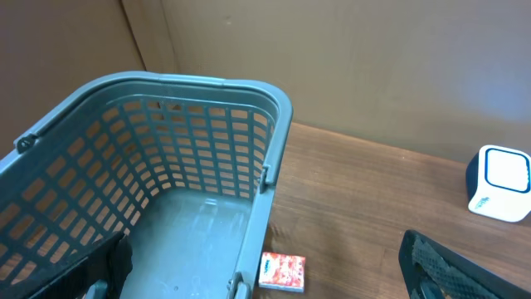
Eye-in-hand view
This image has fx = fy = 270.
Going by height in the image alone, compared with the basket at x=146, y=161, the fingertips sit lower.
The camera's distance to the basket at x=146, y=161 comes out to 19 inches.
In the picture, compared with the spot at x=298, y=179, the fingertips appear lower.
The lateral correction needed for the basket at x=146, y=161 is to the left.
